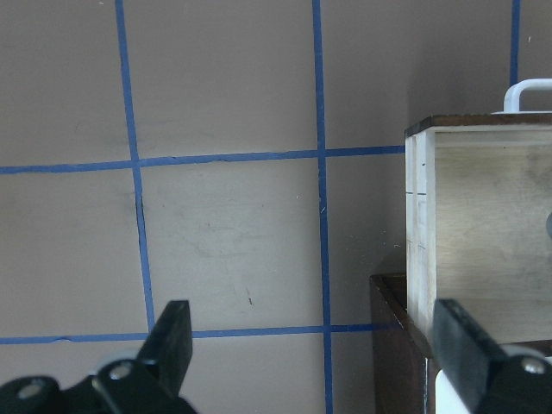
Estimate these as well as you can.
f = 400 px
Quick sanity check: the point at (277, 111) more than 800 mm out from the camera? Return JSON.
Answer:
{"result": false}
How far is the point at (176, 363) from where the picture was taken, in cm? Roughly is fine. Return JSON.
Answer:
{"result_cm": 13}
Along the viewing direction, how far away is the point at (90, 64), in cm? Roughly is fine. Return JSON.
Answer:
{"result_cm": 50}
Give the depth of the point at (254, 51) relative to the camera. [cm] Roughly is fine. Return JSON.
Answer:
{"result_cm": 50}
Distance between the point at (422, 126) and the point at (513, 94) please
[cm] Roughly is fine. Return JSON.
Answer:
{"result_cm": 9}
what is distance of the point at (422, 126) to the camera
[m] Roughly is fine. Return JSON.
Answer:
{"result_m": 0.35}
